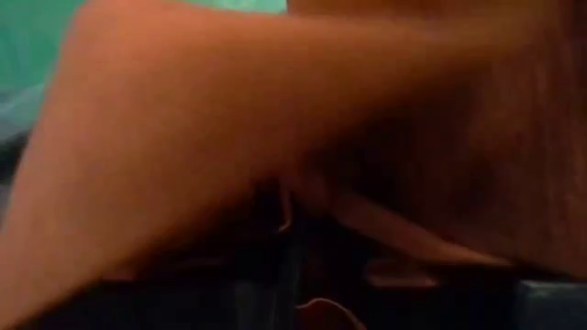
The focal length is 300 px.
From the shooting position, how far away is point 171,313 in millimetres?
36

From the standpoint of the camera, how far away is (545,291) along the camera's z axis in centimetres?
3.8

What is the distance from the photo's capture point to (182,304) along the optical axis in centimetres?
3.6

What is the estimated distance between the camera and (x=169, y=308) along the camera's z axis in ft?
0.12

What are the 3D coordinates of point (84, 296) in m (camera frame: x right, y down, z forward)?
(-0.026, 0.016, 0.036)

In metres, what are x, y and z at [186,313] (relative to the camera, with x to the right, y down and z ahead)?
(-0.014, 0.018, 0.037)

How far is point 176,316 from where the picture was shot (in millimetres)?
36

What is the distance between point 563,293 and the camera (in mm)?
36

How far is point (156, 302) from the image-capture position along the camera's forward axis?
36 mm

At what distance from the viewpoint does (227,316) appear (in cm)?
4.6

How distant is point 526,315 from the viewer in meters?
0.04
